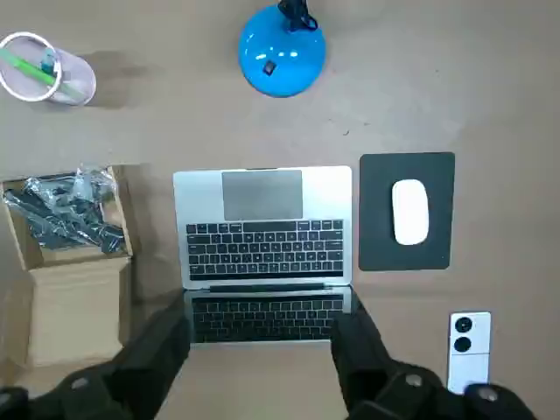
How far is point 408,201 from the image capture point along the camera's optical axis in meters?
0.569

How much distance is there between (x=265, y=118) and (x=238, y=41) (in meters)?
0.129

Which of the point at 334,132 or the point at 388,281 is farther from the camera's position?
the point at 388,281

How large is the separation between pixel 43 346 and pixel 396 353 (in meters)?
0.621

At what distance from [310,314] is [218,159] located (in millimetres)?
319

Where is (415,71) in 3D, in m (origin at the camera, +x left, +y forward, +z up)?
(-0.217, 0.551, 0.233)

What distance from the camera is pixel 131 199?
0.594m

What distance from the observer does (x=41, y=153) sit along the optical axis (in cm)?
58.1

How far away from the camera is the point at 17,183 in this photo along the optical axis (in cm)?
56.3

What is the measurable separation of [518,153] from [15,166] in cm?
87.0

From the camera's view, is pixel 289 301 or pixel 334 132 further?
pixel 289 301

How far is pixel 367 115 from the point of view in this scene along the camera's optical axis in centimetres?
56.4

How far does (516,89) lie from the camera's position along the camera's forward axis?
554 mm

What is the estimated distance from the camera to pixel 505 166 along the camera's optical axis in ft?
1.891

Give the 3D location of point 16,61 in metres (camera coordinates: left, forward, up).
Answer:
(0.374, 0.471, 0.213)

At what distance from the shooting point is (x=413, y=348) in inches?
25.13
